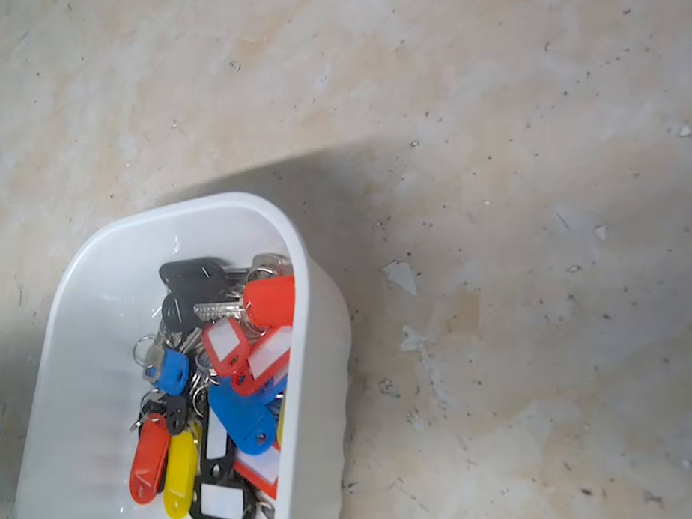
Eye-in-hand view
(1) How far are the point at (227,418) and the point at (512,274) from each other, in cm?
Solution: 13.8
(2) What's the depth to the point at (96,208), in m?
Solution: 0.340
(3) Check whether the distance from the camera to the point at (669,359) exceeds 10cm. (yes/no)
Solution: Yes
